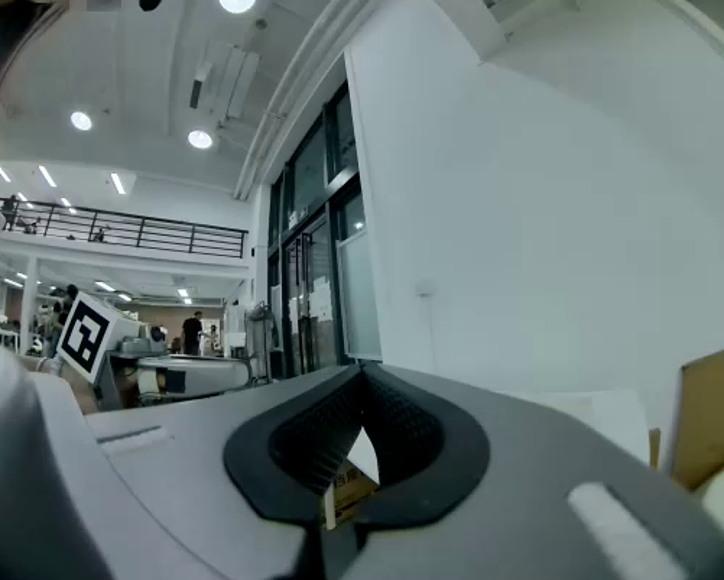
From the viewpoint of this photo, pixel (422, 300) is 1.18 m away.
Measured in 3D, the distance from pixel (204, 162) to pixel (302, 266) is 4.48 m.
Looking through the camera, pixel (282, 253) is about 3.62 m away.
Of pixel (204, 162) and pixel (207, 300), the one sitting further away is pixel (207, 300).
